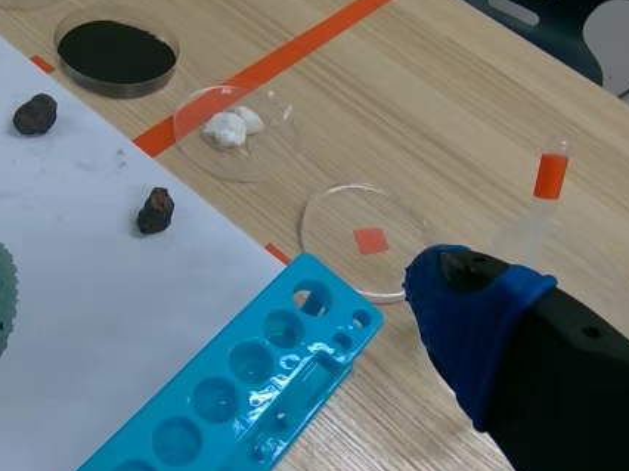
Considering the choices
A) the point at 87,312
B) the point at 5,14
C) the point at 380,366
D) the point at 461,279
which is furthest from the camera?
the point at 5,14

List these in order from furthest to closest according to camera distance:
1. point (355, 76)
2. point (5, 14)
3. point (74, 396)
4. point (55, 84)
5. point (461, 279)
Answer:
point (355, 76)
point (5, 14)
point (55, 84)
point (74, 396)
point (461, 279)

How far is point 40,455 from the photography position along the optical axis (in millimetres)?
258

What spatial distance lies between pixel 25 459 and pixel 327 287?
6.39 inches

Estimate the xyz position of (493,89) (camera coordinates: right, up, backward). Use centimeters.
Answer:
(16.0, 13.1, -53.4)

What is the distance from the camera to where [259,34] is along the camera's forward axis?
0.484 m

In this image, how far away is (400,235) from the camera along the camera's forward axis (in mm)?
402

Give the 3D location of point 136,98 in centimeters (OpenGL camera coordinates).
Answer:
(-12.7, 9.8, -40.4)

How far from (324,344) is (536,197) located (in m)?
0.130

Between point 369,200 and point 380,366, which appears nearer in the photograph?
point 380,366

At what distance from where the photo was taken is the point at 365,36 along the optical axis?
525 millimetres

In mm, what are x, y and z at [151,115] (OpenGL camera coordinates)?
(-115, 84, -399)

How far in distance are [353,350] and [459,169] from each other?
0.245 meters

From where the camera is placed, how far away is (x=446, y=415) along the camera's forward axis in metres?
0.334

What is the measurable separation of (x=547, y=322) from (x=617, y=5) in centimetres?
125.5

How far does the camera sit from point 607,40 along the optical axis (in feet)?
3.881

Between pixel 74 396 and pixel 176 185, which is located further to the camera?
pixel 176 185

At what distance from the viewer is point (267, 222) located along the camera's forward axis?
37.6 centimetres

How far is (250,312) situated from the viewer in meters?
0.252

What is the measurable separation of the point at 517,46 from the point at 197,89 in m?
0.337

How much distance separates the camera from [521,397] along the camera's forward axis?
3.72 inches

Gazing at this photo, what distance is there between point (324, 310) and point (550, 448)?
0.604 ft

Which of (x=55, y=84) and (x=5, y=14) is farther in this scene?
(x=5, y=14)
